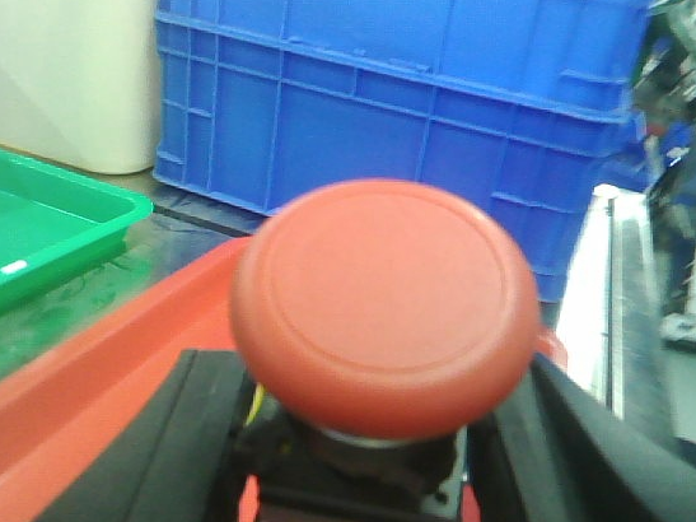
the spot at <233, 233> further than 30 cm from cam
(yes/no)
yes
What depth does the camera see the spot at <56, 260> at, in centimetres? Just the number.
42.8
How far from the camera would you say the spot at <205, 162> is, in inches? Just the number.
23.9
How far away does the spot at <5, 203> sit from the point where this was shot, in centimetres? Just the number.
55.1
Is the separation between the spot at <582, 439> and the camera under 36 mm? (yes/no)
no
